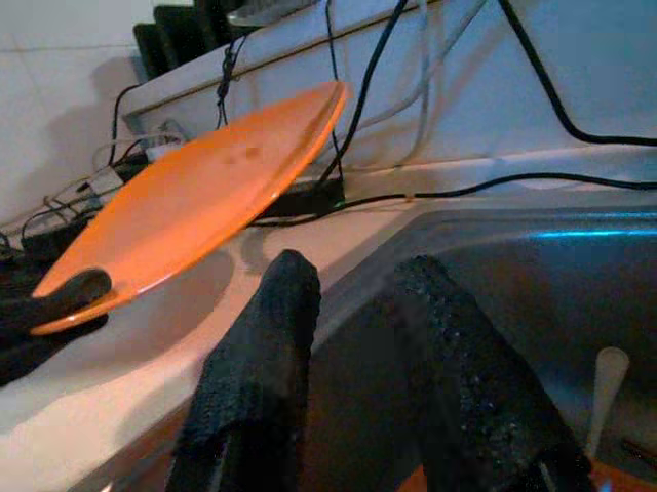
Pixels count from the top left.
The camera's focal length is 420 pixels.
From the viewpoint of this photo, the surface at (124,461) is 197 mm away.
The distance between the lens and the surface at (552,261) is 330 mm.
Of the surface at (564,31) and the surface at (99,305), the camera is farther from the surface at (564,31).
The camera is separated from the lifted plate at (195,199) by 305 mm.
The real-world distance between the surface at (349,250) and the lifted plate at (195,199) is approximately 158 mm.
